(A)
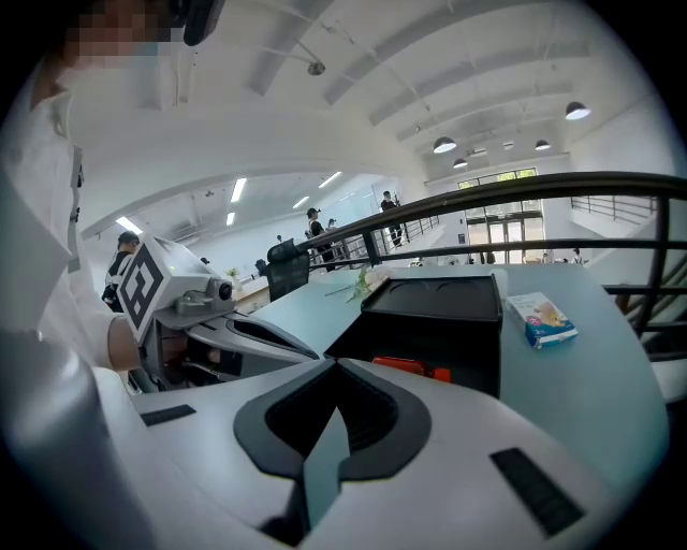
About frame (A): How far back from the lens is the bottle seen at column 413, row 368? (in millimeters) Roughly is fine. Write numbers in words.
One hundred seventy-eight millimetres.
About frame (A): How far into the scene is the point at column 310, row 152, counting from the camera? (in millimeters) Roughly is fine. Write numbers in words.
Two thousand two hundred fifty millimetres.
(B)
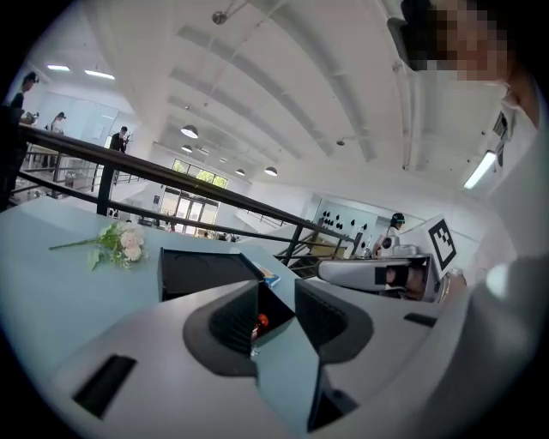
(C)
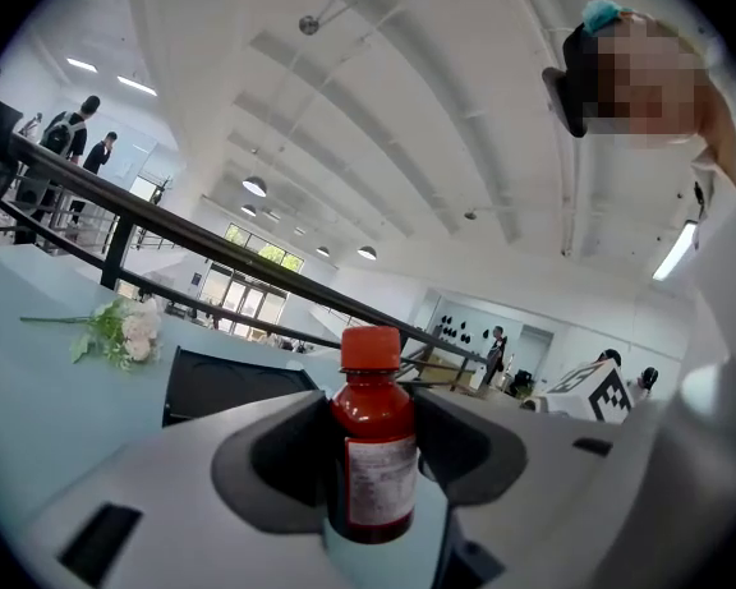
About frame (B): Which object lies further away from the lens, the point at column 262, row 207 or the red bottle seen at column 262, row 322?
The point at column 262, row 207.
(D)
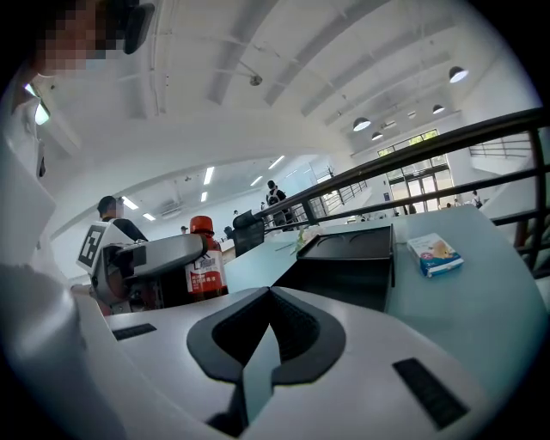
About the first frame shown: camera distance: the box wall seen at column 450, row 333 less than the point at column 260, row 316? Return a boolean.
True
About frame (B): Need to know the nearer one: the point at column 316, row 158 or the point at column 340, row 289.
The point at column 340, row 289.
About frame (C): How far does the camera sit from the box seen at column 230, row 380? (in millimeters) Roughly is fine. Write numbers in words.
Two hundred forty-two millimetres.
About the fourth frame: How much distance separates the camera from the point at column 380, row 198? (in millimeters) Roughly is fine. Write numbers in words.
Four thousand three hundred fifty-nine millimetres.
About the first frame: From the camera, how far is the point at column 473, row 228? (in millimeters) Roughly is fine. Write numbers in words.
Four thousand five hundred seven millimetres.
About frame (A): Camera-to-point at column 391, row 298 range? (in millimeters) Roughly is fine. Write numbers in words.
Three hundred twenty-eight millimetres.
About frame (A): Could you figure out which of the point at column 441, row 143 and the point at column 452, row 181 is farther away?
The point at column 452, row 181.
